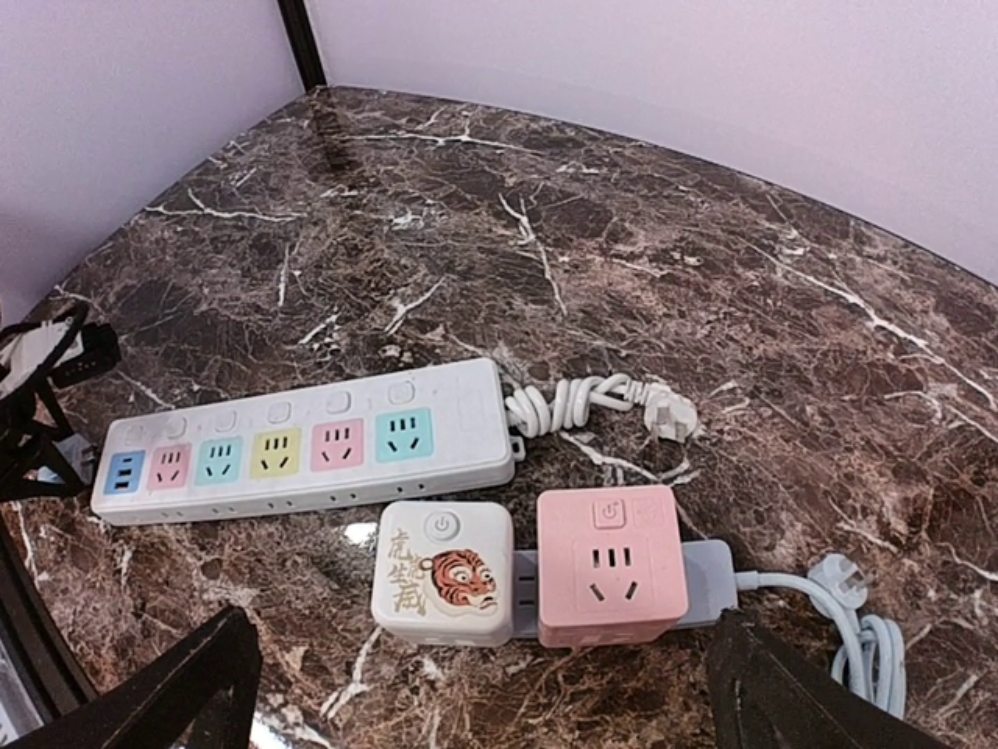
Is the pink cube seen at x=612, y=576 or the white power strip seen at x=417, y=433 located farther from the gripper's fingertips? white power strip
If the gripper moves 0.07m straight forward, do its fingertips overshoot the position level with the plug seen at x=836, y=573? No
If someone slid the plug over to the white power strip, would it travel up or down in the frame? up
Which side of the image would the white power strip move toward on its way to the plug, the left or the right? right
